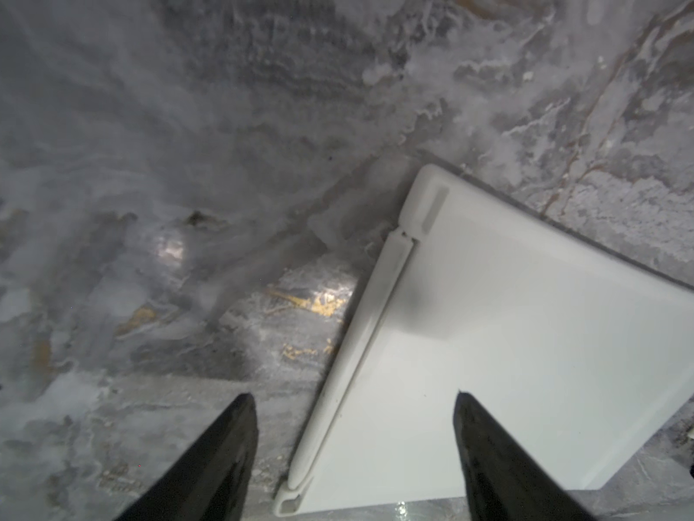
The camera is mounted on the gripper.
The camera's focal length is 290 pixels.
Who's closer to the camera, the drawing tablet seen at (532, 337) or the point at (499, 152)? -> The point at (499, 152) is nearer the lens.
